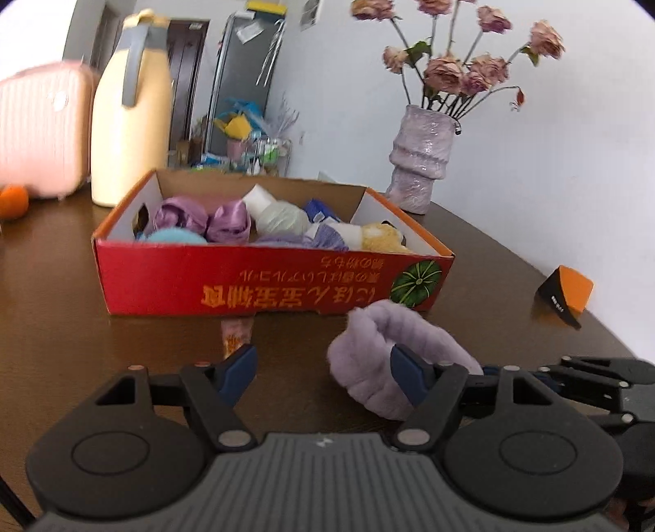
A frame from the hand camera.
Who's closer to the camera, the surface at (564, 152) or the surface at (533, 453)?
The surface at (533, 453).
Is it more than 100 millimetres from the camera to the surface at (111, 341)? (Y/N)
Y.
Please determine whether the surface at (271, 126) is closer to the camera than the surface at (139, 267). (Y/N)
N.
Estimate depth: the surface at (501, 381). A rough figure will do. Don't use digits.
Eighty-one millimetres.
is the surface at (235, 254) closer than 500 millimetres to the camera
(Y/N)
Y.
